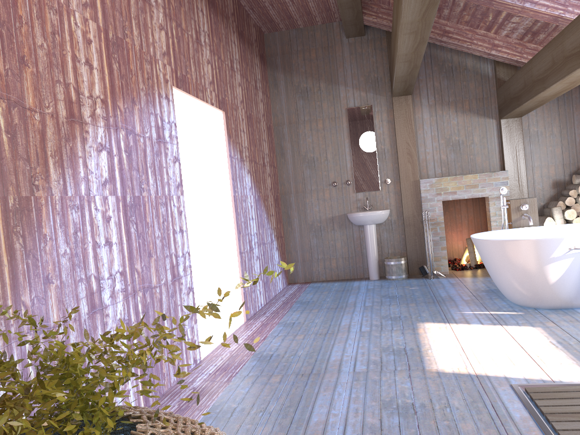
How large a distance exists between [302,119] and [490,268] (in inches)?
141

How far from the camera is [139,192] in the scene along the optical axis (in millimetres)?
3214

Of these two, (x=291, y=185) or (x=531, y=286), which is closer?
(x=531, y=286)

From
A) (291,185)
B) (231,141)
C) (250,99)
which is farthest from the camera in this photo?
(291,185)

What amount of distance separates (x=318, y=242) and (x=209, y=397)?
169 inches

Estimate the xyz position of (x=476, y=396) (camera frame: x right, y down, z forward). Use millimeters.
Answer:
(1011, 971, 2722)

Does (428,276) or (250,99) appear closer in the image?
(250,99)

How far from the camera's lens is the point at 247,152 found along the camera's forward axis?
5.79 metres

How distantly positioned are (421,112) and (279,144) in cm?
203

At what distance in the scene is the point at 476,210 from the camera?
7946 millimetres

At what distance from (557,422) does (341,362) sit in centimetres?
148

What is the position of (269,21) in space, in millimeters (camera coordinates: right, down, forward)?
(-279, -2649, 6780)

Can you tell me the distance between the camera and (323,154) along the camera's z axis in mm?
7170

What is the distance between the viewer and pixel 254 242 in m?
5.72

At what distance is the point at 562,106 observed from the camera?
21.6 ft

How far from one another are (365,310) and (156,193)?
101 inches

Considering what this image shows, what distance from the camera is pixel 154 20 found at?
367cm

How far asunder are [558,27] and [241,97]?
348 centimetres

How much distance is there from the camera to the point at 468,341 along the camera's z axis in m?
3.72

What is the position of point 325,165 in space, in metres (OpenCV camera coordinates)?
(0.51, -0.75, 7.17)

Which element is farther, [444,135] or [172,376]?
[444,135]

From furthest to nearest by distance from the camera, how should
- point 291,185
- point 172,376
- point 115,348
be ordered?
1. point 291,185
2. point 172,376
3. point 115,348

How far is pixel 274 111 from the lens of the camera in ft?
23.9
